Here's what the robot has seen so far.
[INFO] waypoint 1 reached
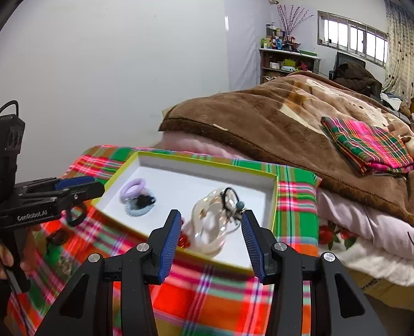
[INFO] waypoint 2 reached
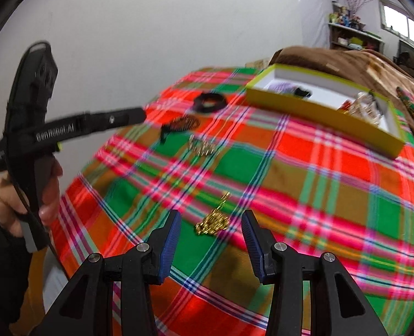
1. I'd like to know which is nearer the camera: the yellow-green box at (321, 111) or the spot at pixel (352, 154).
In the comparison between the yellow-green box at (321, 111) and the spot at pixel (352, 154), the closer to the camera is the spot at pixel (352, 154).
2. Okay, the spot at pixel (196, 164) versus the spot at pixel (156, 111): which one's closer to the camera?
In the comparison between the spot at pixel (196, 164) and the spot at pixel (156, 111), the closer to the camera is the spot at pixel (196, 164).
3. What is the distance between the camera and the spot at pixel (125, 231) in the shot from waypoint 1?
From the lens, the spot at pixel (125, 231) in the shot from waypoint 1 is about 9.1 inches away.
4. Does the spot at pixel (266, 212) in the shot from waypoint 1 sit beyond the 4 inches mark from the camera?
Yes
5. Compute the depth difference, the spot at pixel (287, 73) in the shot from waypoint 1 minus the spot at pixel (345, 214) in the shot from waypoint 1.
The spot at pixel (287, 73) in the shot from waypoint 1 is more remote from the camera than the spot at pixel (345, 214) in the shot from waypoint 1 by 57.1 inches.
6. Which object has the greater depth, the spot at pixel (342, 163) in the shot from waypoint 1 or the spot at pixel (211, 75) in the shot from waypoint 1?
Of the spot at pixel (342, 163) in the shot from waypoint 1 and the spot at pixel (211, 75) in the shot from waypoint 1, the more distant from the viewpoint is the spot at pixel (211, 75) in the shot from waypoint 1.
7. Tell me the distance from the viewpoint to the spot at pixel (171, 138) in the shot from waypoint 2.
The spot at pixel (171, 138) in the shot from waypoint 2 appears at a camera distance of 10.1 inches.
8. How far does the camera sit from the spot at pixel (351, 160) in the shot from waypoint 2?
Along the camera's viewing axis, the spot at pixel (351, 160) in the shot from waypoint 2 is 6.0 inches out.
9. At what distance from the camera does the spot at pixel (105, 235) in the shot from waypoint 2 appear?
Looking through the camera, the spot at pixel (105, 235) in the shot from waypoint 2 is about 6.6 inches away.
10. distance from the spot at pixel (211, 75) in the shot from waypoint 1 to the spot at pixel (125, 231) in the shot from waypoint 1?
The spot at pixel (211, 75) in the shot from waypoint 1 and the spot at pixel (125, 231) in the shot from waypoint 1 are 56.1 inches apart.
